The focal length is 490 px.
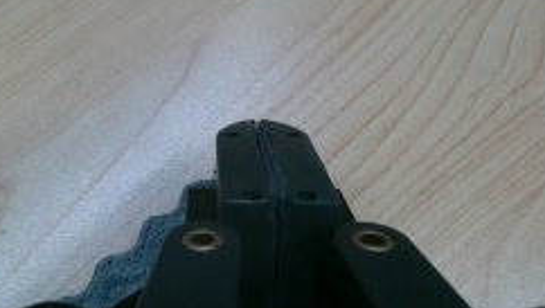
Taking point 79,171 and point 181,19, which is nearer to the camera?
point 79,171

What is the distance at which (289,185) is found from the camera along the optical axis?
83mm

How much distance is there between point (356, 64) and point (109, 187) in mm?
79

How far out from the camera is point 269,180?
85 mm

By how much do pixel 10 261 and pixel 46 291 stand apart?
11 millimetres

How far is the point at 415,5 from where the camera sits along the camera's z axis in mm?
161

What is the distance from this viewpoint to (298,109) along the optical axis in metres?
0.14

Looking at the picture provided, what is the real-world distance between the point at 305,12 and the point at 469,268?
8.5 cm

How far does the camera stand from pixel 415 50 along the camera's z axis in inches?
6.03

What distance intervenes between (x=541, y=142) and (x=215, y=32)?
0.10 meters

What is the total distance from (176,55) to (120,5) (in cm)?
2.5

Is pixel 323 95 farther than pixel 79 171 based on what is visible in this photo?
Yes

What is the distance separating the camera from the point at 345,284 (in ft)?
0.23

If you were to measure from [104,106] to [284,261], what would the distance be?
71mm

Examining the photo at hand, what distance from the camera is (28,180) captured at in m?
0.11

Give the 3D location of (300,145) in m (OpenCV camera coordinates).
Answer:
(0.005, -0.002, 0.096)

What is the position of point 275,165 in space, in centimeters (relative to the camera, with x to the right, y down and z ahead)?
(0.0, 0.2, 9.0)

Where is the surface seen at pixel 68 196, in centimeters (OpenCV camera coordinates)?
(-4.9, 1.0, 11.4)

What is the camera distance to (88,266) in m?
0.11

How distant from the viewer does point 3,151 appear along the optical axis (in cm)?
11.5
